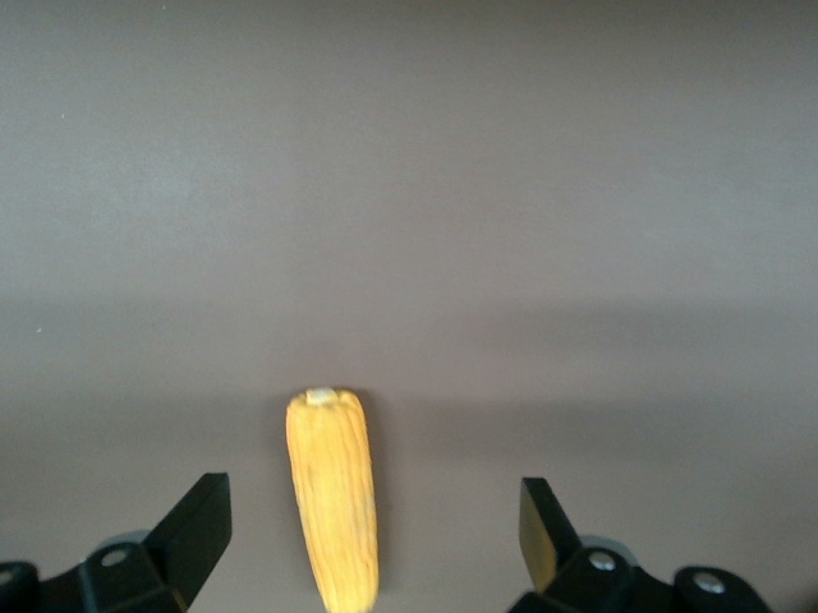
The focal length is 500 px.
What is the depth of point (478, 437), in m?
0.347
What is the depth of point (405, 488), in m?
0.353
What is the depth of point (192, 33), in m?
0.314
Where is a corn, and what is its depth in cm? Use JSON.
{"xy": [334, 498], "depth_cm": 30.8}
